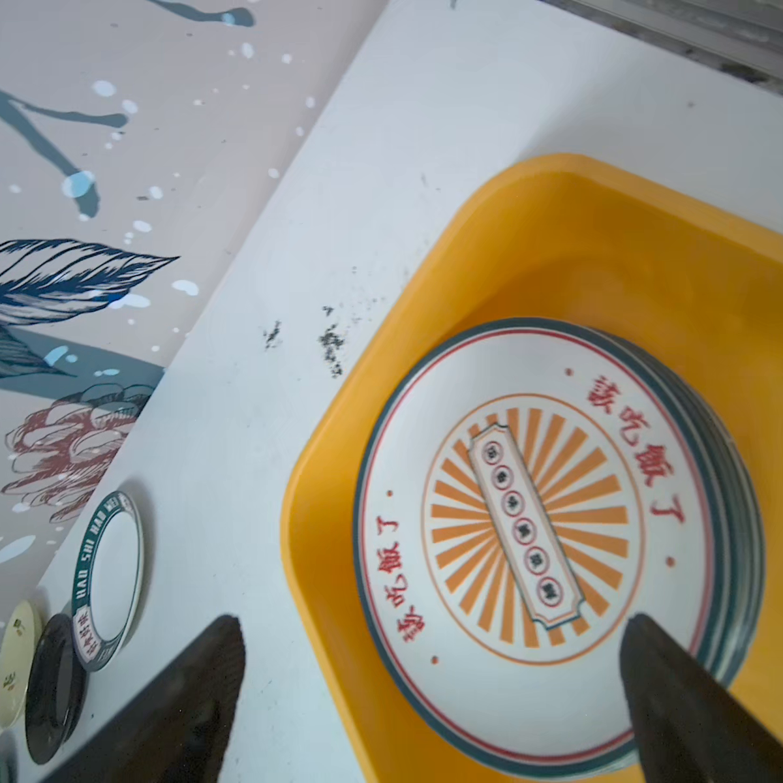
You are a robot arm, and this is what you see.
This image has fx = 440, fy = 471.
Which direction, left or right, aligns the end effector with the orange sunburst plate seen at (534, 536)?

right

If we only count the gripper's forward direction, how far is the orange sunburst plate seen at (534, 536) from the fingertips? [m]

0.086 m

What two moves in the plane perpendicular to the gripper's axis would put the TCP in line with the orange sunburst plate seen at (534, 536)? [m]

0.047 m right, 0.059 m down

